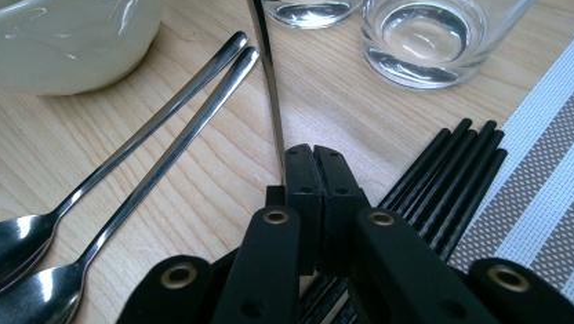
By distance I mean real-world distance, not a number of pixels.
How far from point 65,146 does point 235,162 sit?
0.296ft

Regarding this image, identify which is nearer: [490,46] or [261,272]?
[261,272]

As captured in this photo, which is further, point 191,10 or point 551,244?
point 191,10

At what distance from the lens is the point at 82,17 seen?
117 mm

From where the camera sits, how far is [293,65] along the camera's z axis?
0.163 metres

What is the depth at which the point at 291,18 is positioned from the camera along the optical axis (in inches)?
6.84

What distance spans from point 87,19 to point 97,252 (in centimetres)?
9.7

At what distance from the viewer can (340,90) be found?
0.153 metres

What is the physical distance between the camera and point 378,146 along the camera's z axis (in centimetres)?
13.7

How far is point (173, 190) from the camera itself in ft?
0.447

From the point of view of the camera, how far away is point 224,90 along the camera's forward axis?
0.159 metres

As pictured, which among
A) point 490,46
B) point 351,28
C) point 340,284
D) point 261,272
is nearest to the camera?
point 261,272

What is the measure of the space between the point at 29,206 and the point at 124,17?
0.322 ft

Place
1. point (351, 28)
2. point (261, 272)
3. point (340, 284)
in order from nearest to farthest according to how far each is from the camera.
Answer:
1. point (261, 272)
2. point (340, 284)
3. point (351, 28)

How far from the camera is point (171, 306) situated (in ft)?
0.165

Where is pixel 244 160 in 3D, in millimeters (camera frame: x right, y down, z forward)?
(-20, -1, 140)

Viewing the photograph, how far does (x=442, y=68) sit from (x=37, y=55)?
17.6 centimetres

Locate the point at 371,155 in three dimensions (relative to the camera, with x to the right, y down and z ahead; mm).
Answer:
(38, -3, 136)

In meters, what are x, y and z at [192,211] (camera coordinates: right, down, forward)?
(-0.041, 0.022, 0.131)

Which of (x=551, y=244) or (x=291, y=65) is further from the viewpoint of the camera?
(x=291, y=65)

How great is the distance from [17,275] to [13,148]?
72 mm

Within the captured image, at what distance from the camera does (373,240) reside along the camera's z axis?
65 millimetres

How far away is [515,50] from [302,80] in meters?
0.112
